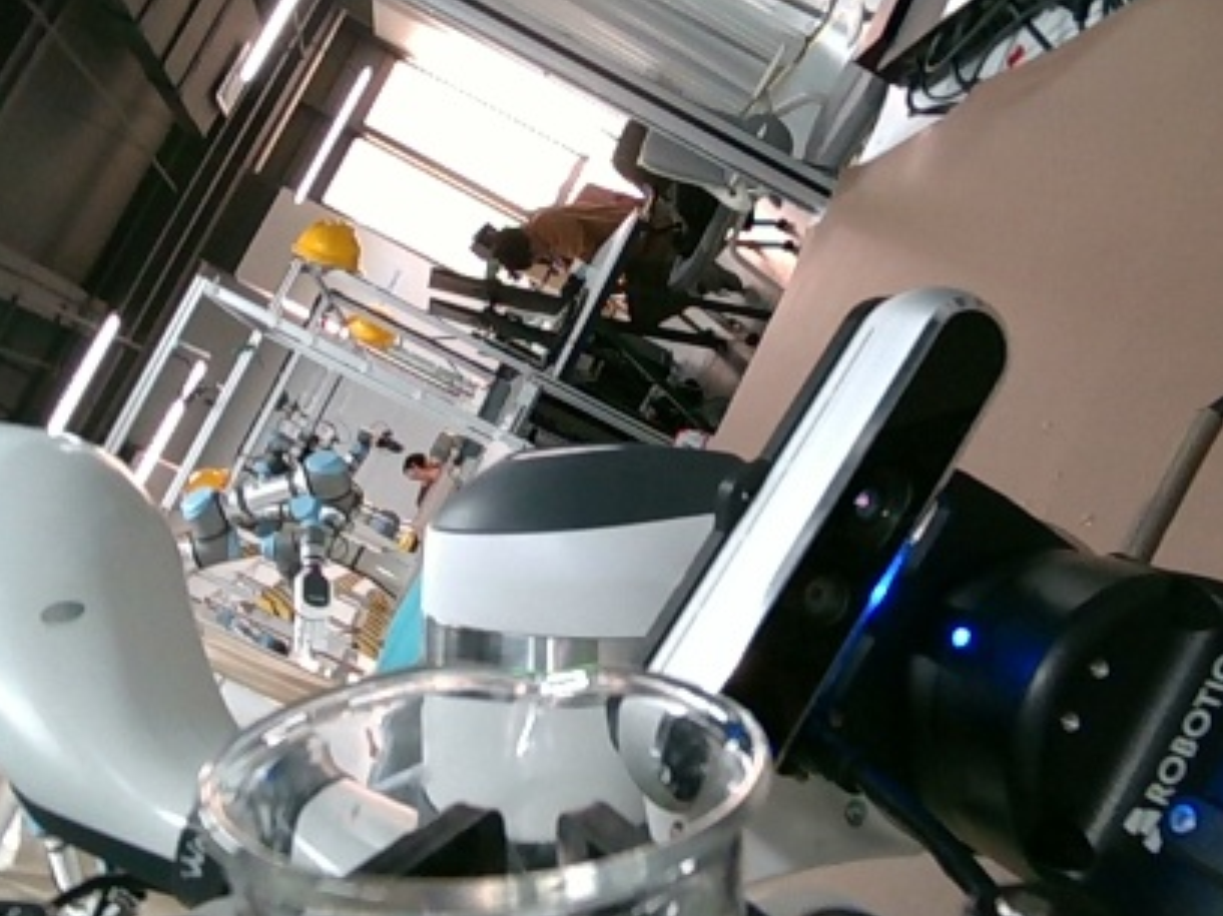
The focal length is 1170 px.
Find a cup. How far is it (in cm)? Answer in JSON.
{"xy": [521, 893], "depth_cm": 10.1}
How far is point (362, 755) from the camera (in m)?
0.141
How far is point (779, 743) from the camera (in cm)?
20.6
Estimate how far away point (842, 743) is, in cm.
21.9
